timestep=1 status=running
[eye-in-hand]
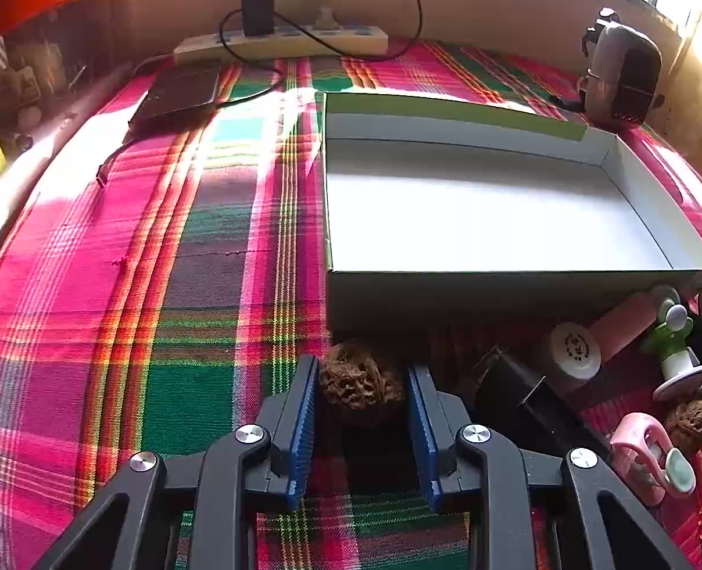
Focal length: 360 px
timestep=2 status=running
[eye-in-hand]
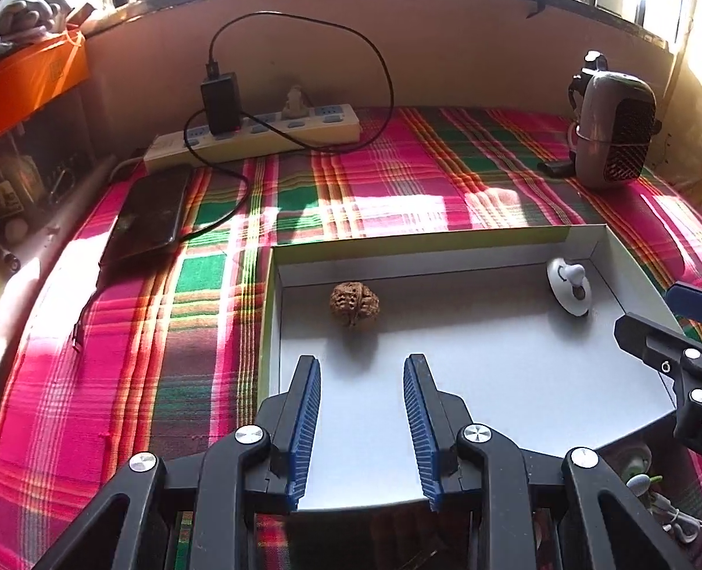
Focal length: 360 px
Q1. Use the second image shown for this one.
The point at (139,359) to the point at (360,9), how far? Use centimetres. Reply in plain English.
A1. distance from the point at (139,359) to the point at (360,9) is roughly 47.1cm

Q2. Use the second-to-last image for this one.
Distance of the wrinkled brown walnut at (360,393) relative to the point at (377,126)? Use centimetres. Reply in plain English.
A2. A straight line from the point at (377,126) to the wrinkled brown walnut at (360,393) would be 17.9cm long.

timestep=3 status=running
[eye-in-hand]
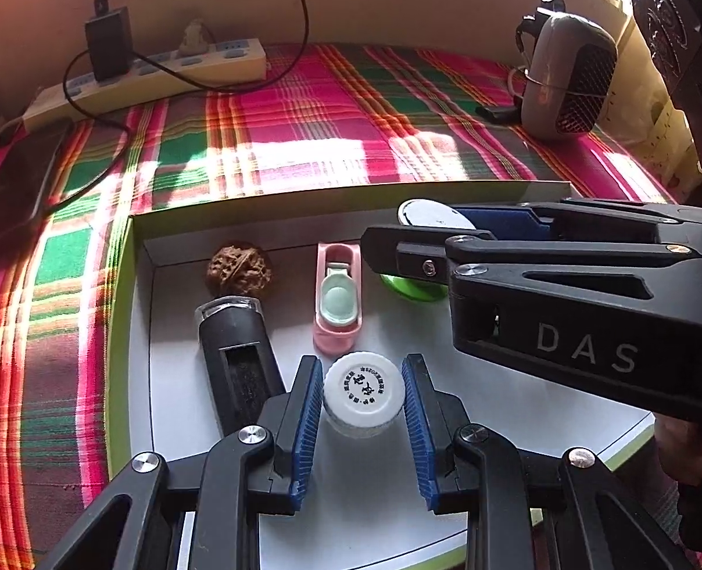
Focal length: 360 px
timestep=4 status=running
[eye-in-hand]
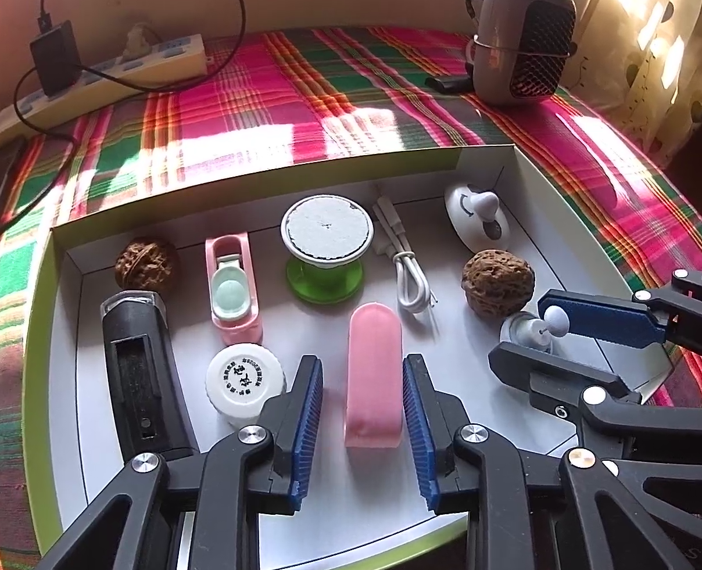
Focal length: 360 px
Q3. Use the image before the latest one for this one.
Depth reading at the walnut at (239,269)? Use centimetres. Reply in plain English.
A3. The walnut at (239,269) lies at roughly 13.3cm from the camera.

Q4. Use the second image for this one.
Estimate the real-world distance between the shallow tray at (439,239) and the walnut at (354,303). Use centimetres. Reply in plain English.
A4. Between the shallow tray at (439,239) and the walnut at (354,303), the distance is 6.9cm.

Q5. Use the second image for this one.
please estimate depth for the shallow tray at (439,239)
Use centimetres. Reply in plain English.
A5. The shallow tray at (439,239) lies at roughly 21.5cm from the camera.

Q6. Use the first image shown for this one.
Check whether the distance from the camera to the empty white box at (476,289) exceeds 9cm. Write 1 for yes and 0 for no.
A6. 1

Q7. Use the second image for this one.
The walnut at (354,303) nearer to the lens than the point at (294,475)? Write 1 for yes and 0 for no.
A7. 0

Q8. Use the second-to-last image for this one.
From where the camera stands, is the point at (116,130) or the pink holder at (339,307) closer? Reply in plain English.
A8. Of the point at (116,130) and the pink holder at (339,307), the one in front from the camera's view is the pink holder at (339,307).

